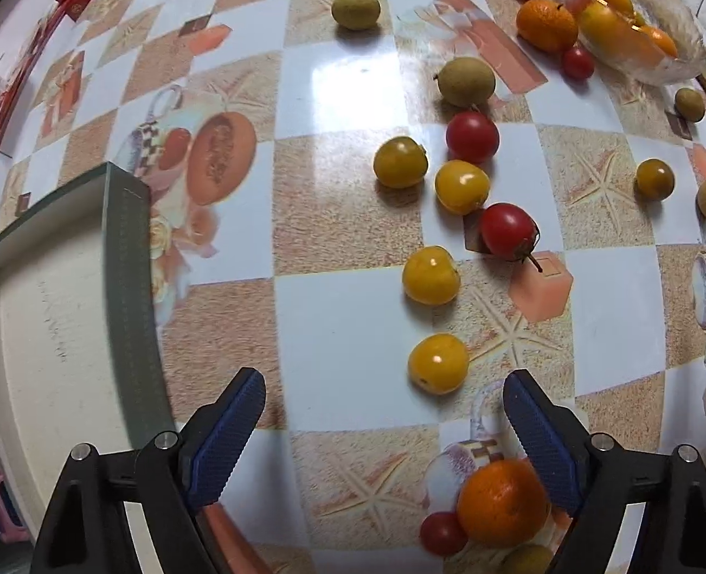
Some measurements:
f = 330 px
Q: Less than 0.083m from the camera: is that where the yellow tomato at pixel column 437, row 362 is?
A: No
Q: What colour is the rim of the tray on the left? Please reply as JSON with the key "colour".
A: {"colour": "dark green"}
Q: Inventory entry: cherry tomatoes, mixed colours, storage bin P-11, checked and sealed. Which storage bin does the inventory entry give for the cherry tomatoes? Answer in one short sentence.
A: The cherry tomatoes are in storage bin P-11.
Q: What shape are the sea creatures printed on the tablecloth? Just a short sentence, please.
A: They are shaped like five-armed stars.
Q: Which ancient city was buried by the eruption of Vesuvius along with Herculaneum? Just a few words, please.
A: Pompeii
Q: The orange at pixel column 502, row 502 further away than the surface at column 520, row 266?
A: No
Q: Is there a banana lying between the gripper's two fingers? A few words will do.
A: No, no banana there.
Q: Find the depth of the surface at column 243, row 145. Answer in meters.
A: 0.147m
